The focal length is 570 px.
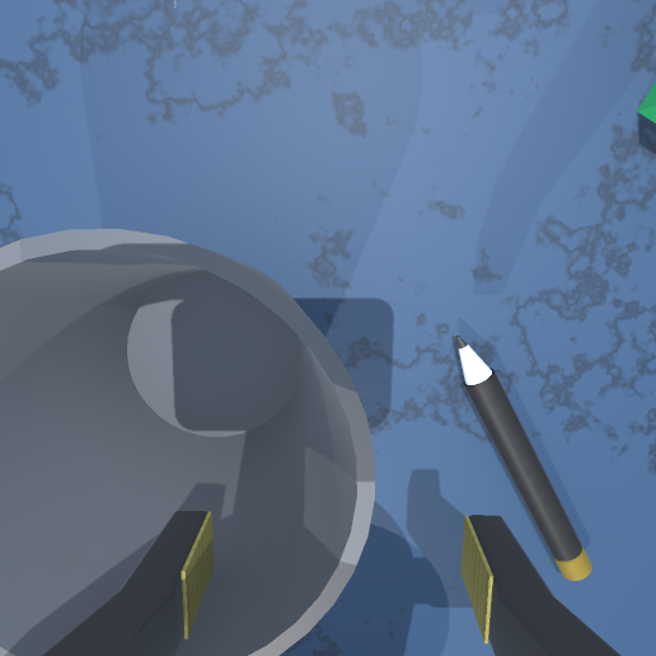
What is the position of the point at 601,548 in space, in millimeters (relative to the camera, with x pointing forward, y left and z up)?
(191, -93, -75)

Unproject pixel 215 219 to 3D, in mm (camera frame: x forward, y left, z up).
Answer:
(166, 33, 32)

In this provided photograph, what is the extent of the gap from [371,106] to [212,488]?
4.51 inches

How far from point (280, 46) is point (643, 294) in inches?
5.12

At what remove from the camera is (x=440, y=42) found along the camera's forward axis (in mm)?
156

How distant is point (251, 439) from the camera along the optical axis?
17.1 cm

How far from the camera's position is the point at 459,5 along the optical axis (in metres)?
0.154

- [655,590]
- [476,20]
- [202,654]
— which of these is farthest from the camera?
[655,590]

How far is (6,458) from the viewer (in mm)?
120

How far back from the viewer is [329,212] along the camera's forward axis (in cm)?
16.6

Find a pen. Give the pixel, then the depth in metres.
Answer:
(523,464), 0.173 metres

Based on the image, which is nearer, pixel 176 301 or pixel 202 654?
pixel 202 654

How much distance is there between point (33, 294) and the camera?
0.106 meters

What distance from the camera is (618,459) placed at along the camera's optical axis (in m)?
0.184

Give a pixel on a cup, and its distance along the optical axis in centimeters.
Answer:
(157, 435), 16.8 centimeters

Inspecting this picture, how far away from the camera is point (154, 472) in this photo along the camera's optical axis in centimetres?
15.4

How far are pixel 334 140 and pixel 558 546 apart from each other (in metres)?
0.144

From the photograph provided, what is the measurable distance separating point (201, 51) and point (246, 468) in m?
0.115
